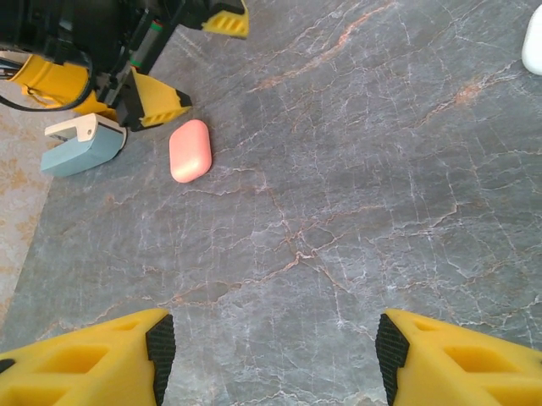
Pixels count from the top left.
Prompt: Am I, at my fingertips, closer than 54 centimetres to the closed coral-pink charging case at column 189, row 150? (yes/no)
Response: Yes.

